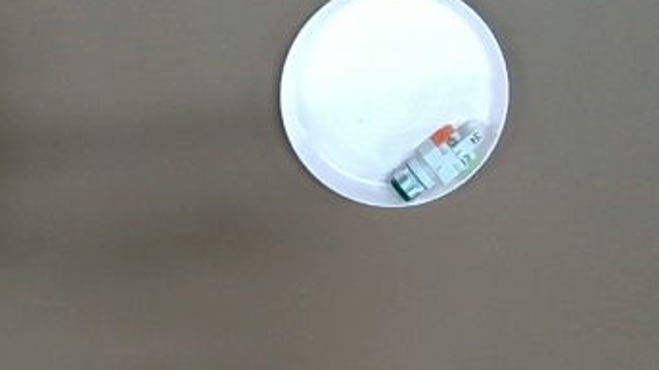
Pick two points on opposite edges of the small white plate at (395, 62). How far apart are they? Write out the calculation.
Actual size ≈ 18.5 cm
Opposite edges: (280, 93), (508, 93)
Size in pixels = 508 - 280 = 228 px
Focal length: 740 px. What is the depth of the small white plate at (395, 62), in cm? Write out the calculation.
Distance from the camera = focal length * actual size / size in pixels = 740 * 18.5 / 228 = 60.0 cm
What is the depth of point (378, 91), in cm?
61.3
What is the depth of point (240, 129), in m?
0.624
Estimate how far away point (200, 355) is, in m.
0.660
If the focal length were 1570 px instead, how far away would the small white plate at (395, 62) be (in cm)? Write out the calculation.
Distance from the camera = focal length * actual size / size in pixels = 1570 * 18.5 / 228 = 127.4 cm
